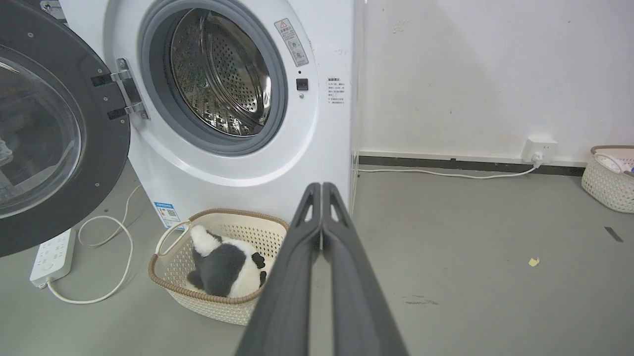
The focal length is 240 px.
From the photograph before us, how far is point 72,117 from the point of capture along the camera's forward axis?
46.6cm

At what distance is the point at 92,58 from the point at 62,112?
12.4 centimetres

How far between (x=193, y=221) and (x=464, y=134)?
3.347 feet

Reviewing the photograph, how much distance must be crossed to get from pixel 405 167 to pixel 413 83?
35.7 centimetres

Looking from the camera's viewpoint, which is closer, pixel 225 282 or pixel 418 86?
pixel 225 282

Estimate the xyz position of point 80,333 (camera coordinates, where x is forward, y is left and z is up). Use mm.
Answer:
(558, 574, -389)

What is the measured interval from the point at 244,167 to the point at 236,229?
0.198 meters

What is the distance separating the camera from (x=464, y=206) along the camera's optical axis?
86.2 cm

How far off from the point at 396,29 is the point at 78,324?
1.270m

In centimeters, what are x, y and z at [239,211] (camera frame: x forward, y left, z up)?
(67.3, 21.0, -10.2)

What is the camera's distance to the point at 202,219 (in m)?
0.669

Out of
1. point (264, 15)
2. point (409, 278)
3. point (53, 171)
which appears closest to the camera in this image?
point (264, 15)

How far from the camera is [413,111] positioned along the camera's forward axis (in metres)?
0.969

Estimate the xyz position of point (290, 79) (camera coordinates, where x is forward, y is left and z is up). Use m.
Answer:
(0.472, 0.050, 0.183)

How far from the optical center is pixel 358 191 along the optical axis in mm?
979

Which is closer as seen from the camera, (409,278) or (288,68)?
(288,68)

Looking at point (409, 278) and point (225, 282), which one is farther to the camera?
point (409, 278)

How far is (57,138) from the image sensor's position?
1.526ft

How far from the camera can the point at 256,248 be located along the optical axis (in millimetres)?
708

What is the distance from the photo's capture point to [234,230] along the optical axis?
69.7cm

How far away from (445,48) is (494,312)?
2.657ft

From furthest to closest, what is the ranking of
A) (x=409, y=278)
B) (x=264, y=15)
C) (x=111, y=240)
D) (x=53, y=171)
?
(x=111, y=240) > (x=409, y=278) > (x=53, y=171) > (x=264, y=15)

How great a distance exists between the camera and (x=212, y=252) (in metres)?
0.597
